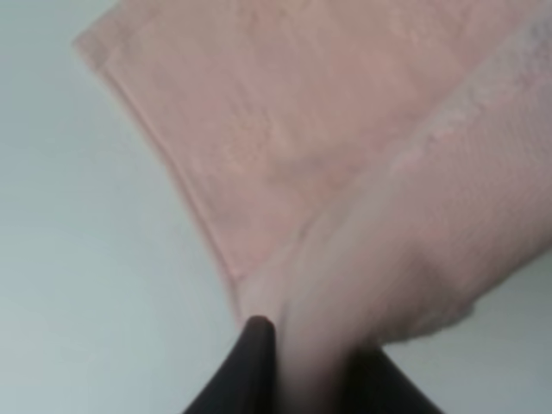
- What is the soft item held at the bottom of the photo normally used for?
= It is normally used for drying or wiping things.
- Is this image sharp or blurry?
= Quite blurry
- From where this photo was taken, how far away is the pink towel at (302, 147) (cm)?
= 21.0
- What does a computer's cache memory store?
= Frequently used data for quick access
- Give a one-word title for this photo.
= Cloth
